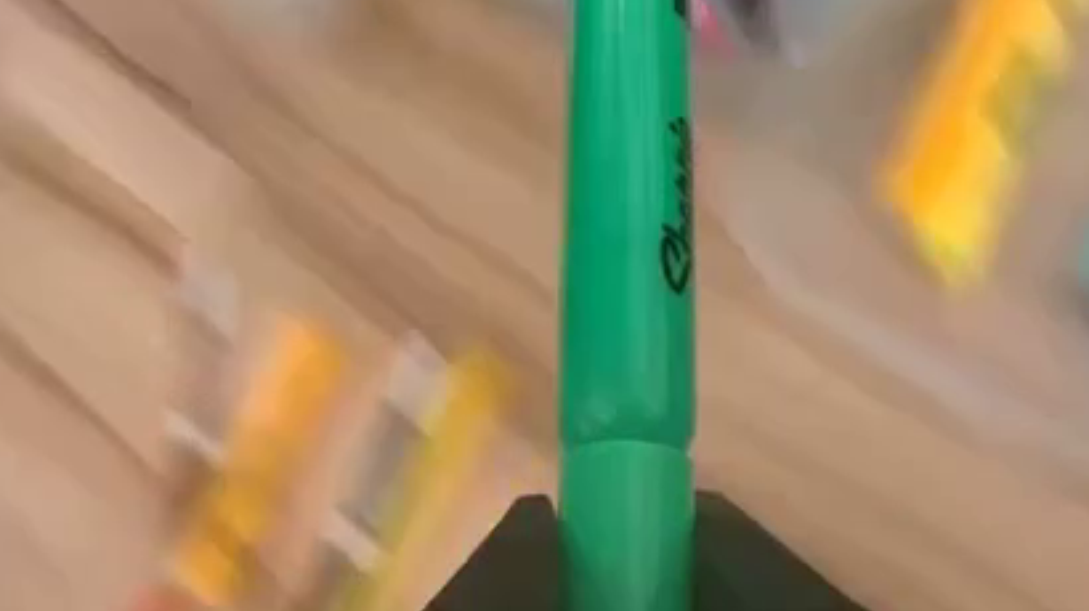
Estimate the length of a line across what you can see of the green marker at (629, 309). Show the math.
Real size ~ 1.6 cm
Edges: (561, 309), (694, 309)
Size in pixels = 694 - 561 = 133 px
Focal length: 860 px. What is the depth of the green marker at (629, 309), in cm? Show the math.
Depth = focal length * real size / size in pixels = 860 * 1.6 / 133 = 10.3 cm
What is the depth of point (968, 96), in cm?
28.6
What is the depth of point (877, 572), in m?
0.29
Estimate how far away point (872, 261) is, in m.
0.31
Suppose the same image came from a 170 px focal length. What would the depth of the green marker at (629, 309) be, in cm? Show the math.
Depth = focal length * real size / size in pixels = 170 * 1.6 / 133 = 2.0 cm
